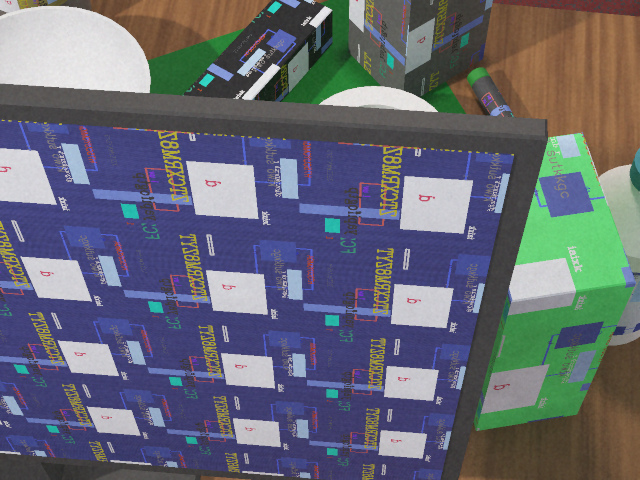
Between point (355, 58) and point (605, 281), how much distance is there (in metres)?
0.356

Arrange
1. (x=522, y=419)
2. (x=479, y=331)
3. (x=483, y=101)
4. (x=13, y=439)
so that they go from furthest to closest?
(x=483, y=101) → (x=522, y=419) → (x=13, y=439) → (x=479, y=331)

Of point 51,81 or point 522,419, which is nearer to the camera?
point 522,419

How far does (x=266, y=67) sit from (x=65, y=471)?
315 mm

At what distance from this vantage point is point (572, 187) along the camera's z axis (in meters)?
0.628

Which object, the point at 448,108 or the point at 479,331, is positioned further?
the point at 448,108

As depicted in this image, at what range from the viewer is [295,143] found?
365mm

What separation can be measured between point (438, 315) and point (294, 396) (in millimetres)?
105

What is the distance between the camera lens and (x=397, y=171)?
373 millimetres

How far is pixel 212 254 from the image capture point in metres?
0.428

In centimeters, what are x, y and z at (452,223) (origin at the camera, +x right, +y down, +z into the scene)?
(4.4, -0.6, 39.6)

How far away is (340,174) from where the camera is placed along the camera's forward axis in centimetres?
37.7

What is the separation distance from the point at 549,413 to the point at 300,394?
0.258 m

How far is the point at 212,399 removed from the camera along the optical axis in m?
0.541

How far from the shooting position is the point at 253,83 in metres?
0.835

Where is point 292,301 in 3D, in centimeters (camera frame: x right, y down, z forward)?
(-1.1, 2.4, 45.3)

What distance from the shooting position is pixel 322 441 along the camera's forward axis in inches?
22.57

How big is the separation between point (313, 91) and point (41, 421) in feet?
1.253

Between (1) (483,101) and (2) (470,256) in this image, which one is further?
(1) (483,101)

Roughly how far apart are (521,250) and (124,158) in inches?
11.19

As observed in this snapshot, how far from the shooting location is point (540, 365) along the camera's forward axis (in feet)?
2.189

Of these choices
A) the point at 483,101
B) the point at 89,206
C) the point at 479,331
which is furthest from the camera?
the point at 483,101

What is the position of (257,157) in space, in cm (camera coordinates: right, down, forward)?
(-2.0, -2.6, 37.3)
